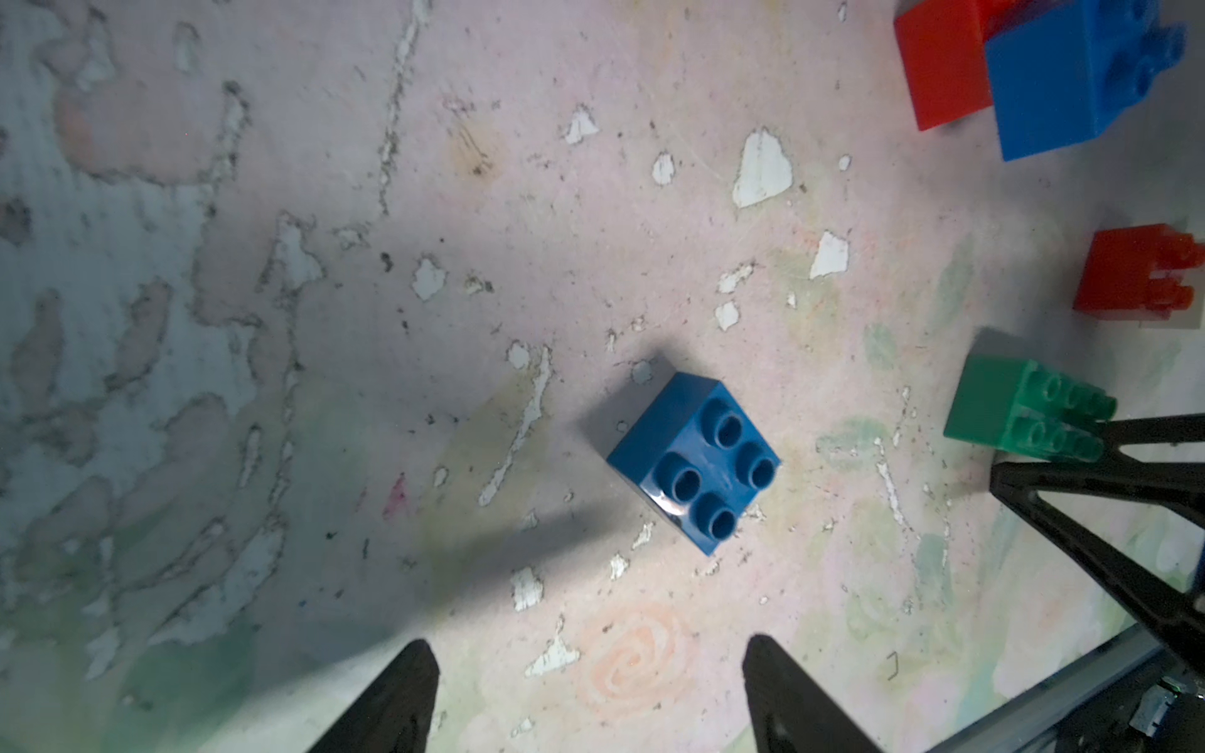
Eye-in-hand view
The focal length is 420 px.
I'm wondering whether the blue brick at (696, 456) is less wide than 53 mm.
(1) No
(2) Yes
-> (2) Yes
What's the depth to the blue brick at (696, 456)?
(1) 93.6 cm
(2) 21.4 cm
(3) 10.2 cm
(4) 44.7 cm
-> (3) 10.2 cm
